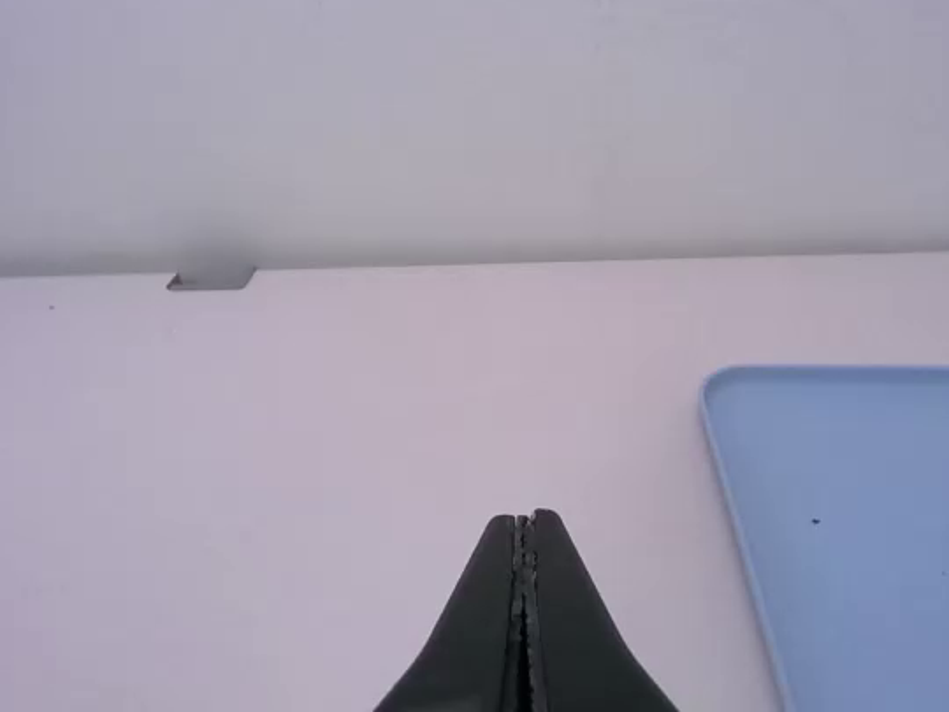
Looking at this frame, how far are the fingertips from the blue tray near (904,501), in cm? Answer in a sentence. Answer: That's about 32.9 cm.
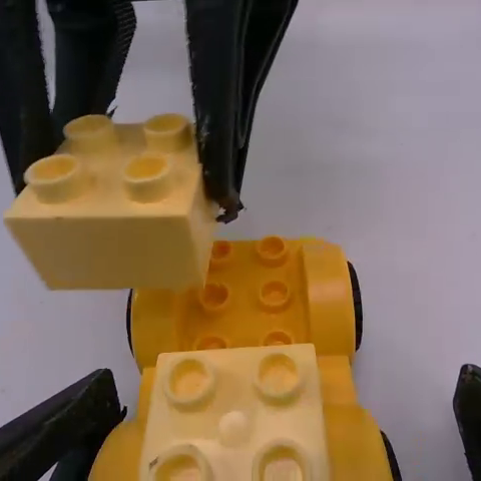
Looking at this frame, how far are the fingertips from the pale yellow block near (113,212), in cm? Answer in a sentence. Answer: That's about 5.8 cm.
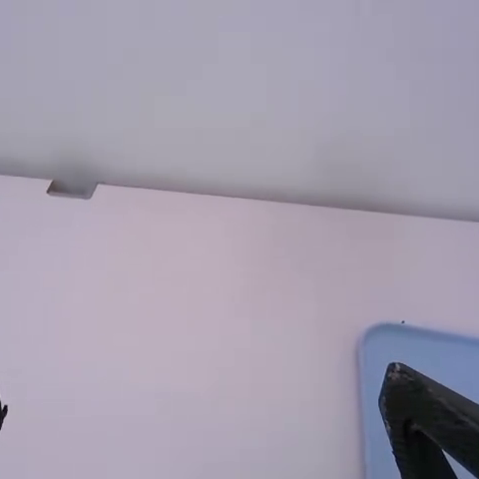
Looking at this frame, how far are the fingertips from the blue tray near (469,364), in cm? Answer in a sentence. Answer: That's about 39.1 cm.
